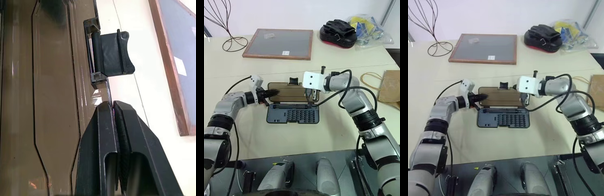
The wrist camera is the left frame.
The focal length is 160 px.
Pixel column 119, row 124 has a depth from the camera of 73 millimetres.
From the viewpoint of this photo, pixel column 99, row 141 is 63 millimetres away.
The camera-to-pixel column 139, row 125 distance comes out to 71 millimetres.
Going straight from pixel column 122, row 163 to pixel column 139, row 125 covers 18 millimetres.
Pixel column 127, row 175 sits 64 millimetres from the camera.
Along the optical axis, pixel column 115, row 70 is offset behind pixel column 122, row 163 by 42 millimetres.
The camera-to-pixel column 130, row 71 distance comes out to 106 millimetres.
